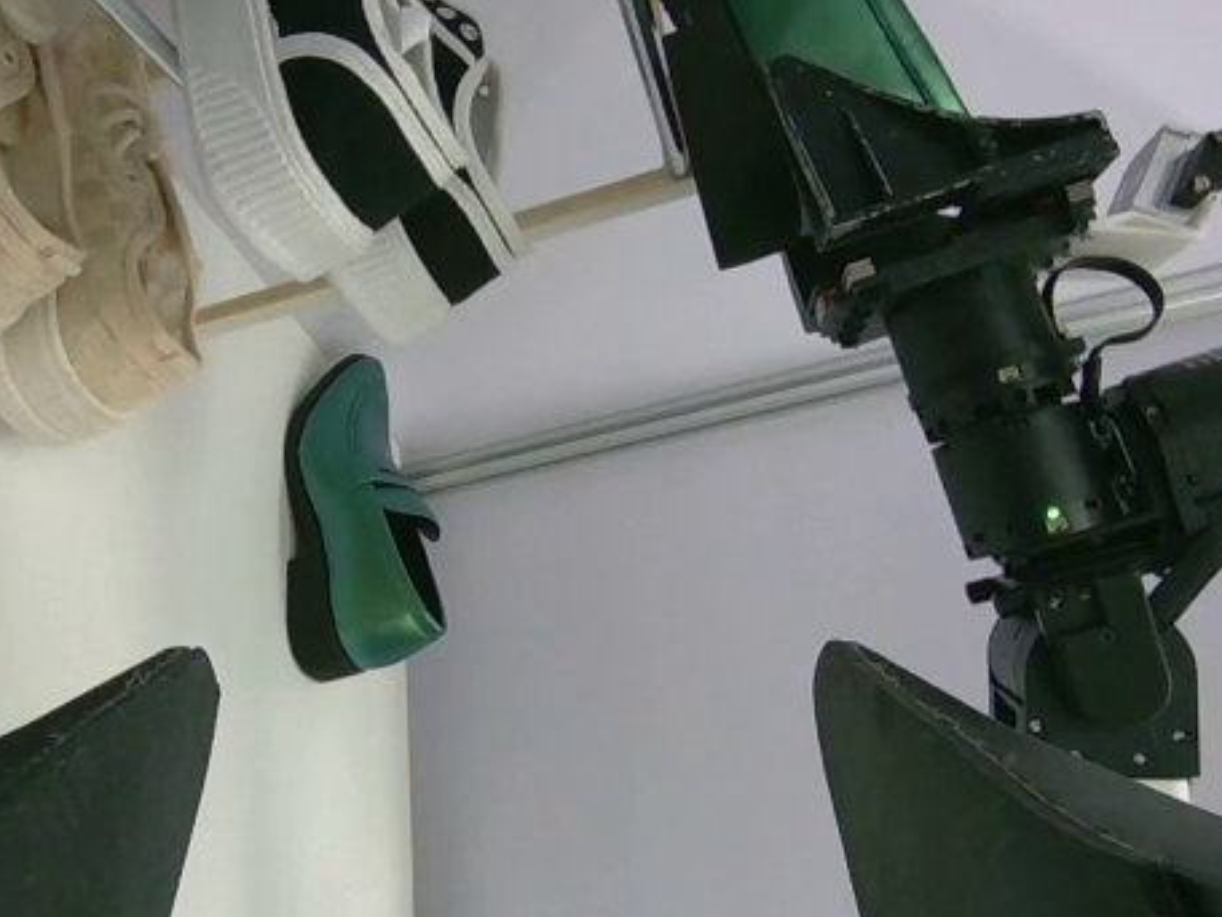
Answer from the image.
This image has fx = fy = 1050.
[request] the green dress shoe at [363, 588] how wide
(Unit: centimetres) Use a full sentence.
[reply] To grasp the green dress shoe at [363, 588], the gripper must open about 10.3 centimetres.
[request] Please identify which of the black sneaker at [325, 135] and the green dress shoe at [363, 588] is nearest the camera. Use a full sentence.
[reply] Weighing the black sneaker at [325, 135] against the green dress shoe at [363, 588] for camera distance, the nearer is the black sneaker.
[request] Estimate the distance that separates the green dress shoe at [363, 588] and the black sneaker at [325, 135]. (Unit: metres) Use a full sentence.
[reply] As the crow flies, the green dress shoe at [363, 588] to the black sneaker at [325, 135] is 0.444 metres.
